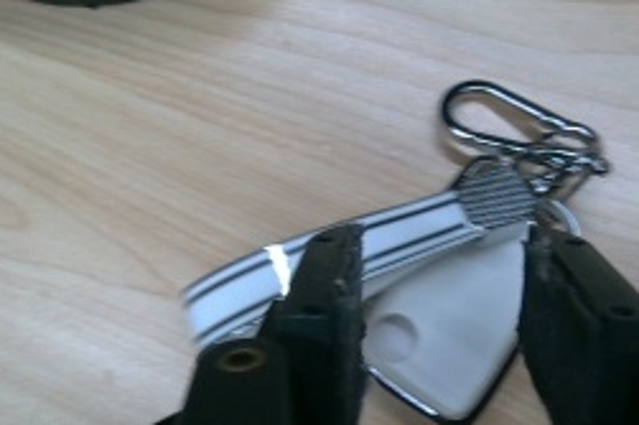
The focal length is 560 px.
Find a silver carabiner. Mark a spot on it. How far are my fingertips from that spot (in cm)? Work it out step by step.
Where the fingertips would meet: at (442, 284), depth ≈ 11.2 cm
Silver carabiner: at (563, 153), depth ≈ 14.5 cm
Forward = object depth − fingertip depth = 14.5 − 11.2 = 3.3 cm
Right of the fingertips ≈ 3.4 cm
Down from the fingertips ≈ -3.2 cm
Distance = √(forward² + right² + down²) = √(3.3² + 3.4² + (-3.2)²) = 5.7 cm
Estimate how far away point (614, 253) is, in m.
0.156
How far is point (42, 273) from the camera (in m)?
0.158
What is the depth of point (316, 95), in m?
0.162
